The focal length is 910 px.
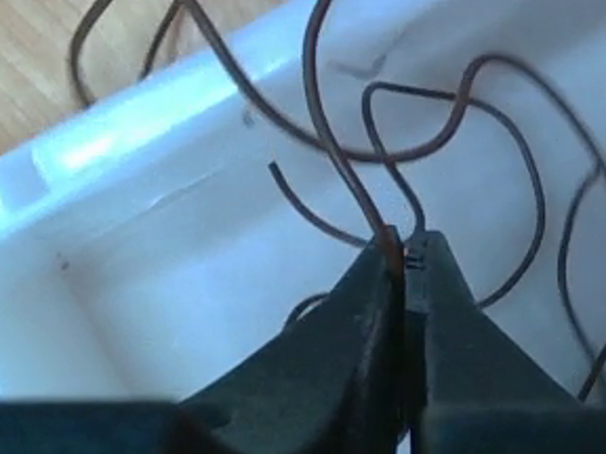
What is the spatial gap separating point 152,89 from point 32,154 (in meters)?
0.019

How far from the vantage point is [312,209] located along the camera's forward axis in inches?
8.05

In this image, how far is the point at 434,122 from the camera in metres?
0.200

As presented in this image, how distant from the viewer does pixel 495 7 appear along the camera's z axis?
0.187 m

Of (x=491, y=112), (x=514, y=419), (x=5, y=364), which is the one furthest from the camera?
(x=491, y=112)

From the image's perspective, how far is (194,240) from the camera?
0.208 m

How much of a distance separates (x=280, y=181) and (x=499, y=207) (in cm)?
4.9

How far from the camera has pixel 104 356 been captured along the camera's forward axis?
211 mm

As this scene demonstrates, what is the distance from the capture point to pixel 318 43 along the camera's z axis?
0.418ft

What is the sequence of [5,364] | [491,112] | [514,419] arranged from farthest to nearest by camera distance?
1. [491,112]
2. [5,364]
3. [514,419]

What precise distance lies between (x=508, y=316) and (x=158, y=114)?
0.343ft

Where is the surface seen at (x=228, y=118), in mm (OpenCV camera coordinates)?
(-10, -16, 132)

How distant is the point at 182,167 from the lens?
159 millimetres

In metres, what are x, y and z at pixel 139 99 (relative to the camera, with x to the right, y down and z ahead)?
(-0.022, -0.018, 0.130)

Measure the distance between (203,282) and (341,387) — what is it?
5.01 inches

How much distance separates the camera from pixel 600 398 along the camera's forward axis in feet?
0.662

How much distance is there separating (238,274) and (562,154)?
0.077 metres

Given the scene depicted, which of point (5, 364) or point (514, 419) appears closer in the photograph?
point (514, 419)

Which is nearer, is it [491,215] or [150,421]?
[150,421]

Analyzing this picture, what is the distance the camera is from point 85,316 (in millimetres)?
212

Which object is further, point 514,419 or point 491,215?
point 491,215

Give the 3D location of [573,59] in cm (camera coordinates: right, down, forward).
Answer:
(6.1, -3.8, 19.5)
